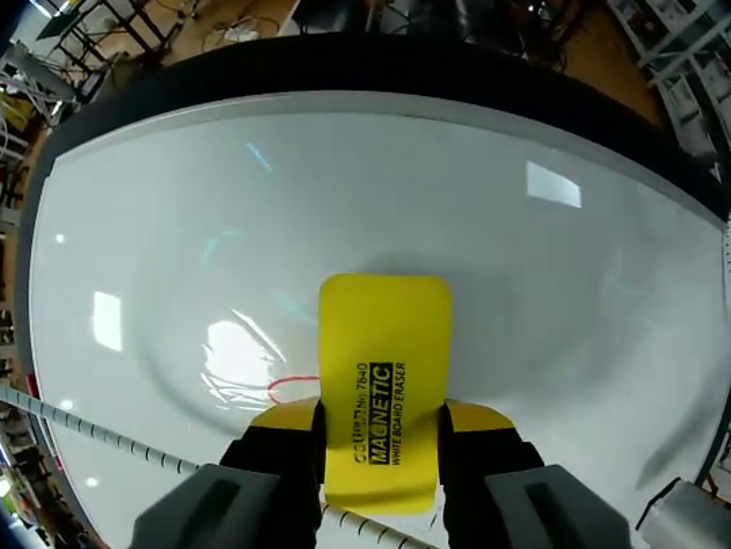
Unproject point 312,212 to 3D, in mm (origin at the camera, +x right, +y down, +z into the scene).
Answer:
(-26, -30, 132)

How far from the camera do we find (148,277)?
136mm

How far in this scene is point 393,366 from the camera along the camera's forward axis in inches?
3.63

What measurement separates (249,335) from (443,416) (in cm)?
9.6

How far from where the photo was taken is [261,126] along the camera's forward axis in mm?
137

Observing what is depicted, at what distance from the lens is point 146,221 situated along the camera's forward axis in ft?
0.455

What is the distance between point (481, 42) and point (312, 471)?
0.246m

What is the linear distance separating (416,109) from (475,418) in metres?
0.146

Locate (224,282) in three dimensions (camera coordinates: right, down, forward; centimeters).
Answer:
(-7.2, 0.4, 13.3)

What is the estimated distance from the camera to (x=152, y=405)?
0.132 meters

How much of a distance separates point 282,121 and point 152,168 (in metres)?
0.097

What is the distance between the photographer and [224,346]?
0.131 meters

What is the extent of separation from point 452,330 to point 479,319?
0.046 ft

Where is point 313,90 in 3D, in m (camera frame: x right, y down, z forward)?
(-0.031, -0.106, 0.138)

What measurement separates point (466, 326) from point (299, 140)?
125 millimetres

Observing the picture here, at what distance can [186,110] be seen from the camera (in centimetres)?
14.2

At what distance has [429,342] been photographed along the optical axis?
0.092 metres

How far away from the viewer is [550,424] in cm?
11.9
